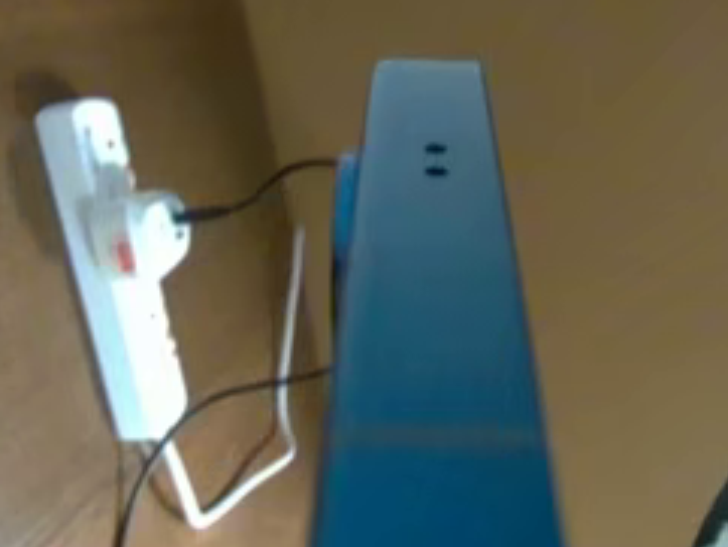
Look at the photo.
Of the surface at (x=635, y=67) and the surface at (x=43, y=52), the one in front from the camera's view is the surface at (x=43, y=52).
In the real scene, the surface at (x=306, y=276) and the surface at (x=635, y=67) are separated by 372 mm, point to point.
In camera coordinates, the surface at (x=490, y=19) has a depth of 885 mm.
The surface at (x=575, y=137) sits 890 mm from the camera.
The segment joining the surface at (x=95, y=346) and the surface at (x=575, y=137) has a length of 489 mm.
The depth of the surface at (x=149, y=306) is 619 mm.
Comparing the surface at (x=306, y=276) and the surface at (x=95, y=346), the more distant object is the surface at (x=306, y=276).
